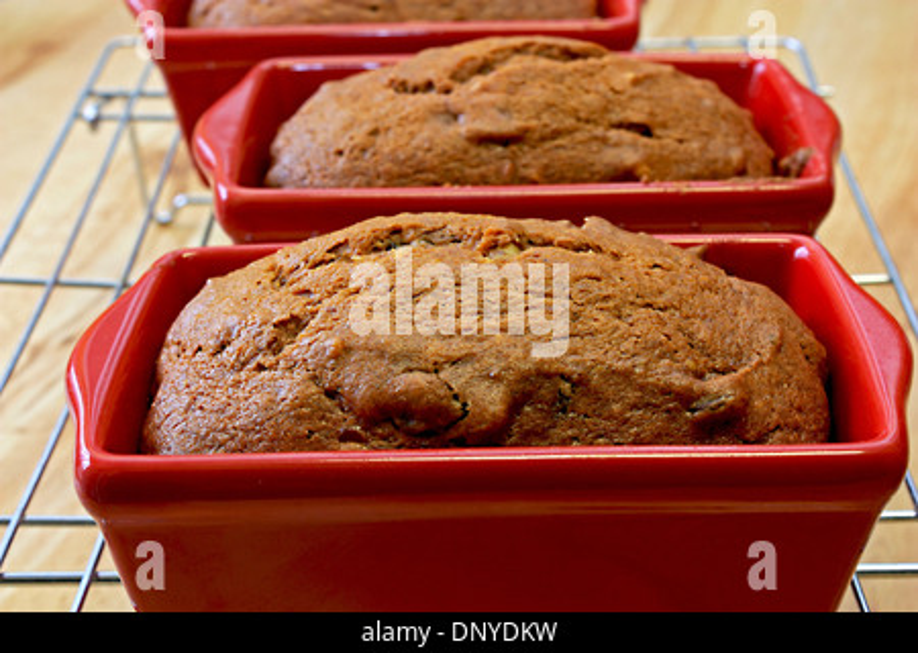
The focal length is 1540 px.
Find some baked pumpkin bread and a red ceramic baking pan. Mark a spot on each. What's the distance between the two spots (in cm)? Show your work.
Baked pumpkin bread: at (486, 343), depth ≈ 30.4 cm
Red ceramic baking pan: at (496, 492), depth ≈ 28.1 cm
Difference in the image plane ≈ 2.7 cm
Depth difference = 30.4 − 28.1 = 2.3 cm
Straight-line distance = √(difference in the image plane² + depth difference²) = √(2.7² + 2.3²) = 3.5 cm
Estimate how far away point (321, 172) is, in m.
0.39
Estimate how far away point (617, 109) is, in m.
0.39
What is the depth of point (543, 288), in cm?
31.4
